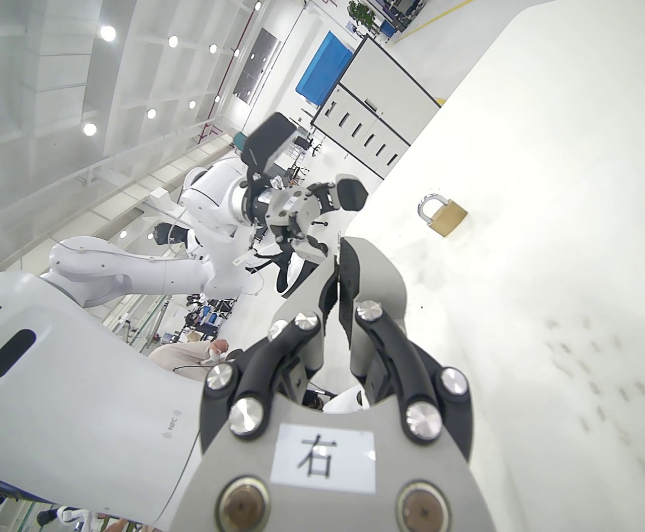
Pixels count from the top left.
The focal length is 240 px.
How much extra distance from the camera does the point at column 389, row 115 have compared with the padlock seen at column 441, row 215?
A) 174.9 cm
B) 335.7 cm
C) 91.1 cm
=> A) 174.9 cm
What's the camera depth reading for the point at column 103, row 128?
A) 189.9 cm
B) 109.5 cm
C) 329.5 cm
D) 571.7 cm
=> C) 329.5 cm
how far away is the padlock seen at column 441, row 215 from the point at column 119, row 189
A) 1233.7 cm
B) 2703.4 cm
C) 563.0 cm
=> C) 563.0 cm
